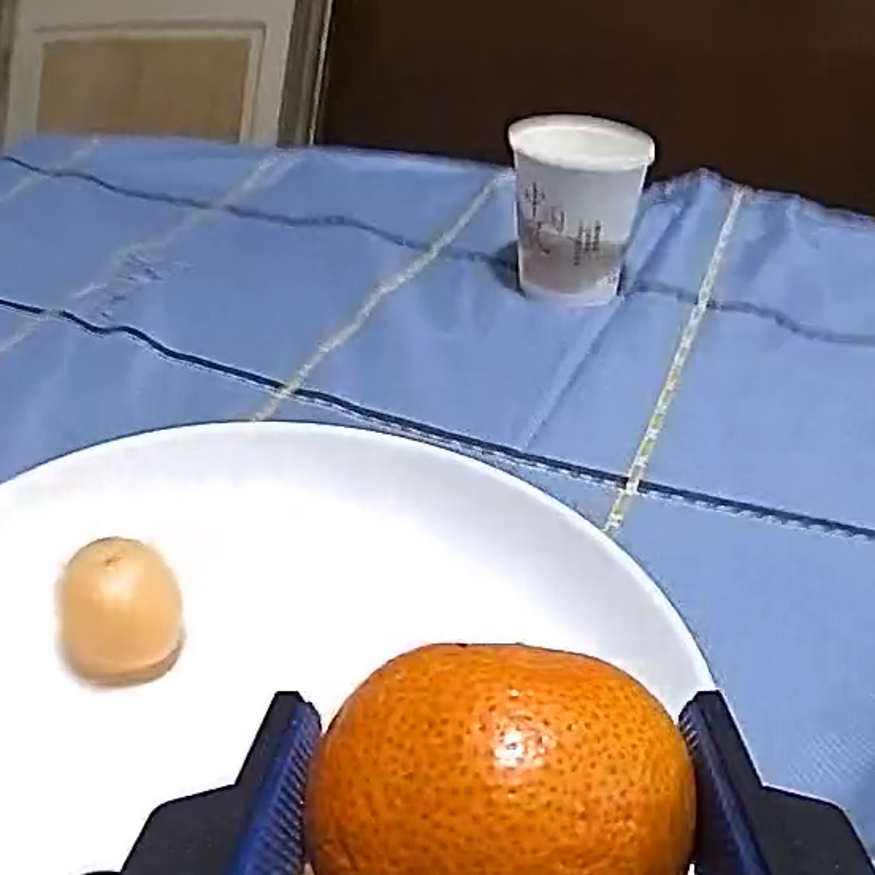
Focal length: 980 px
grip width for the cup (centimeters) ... 6.0
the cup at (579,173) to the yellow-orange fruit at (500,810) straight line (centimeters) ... 40.6
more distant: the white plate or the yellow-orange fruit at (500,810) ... white plate
